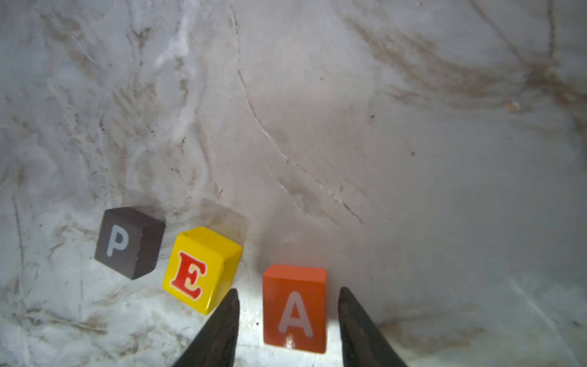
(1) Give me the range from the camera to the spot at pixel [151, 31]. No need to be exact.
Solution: 13 centimetres
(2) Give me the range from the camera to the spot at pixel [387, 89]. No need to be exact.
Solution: 10 centimetres
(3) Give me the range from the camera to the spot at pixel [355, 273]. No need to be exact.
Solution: 10 centimetres
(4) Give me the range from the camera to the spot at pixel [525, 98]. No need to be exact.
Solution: 9 centimetres
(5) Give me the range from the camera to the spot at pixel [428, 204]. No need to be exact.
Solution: 9 centimetres
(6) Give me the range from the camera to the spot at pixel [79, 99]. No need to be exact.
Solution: 14 centimetres
